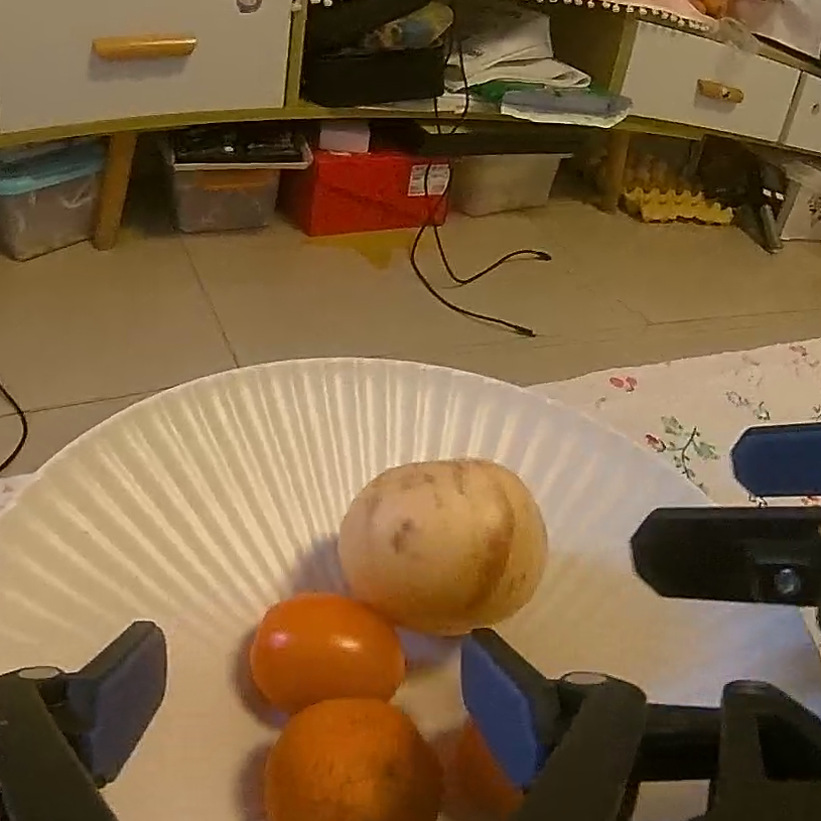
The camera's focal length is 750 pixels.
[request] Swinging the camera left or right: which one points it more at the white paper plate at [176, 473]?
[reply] left
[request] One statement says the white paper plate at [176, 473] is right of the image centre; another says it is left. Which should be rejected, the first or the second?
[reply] the first
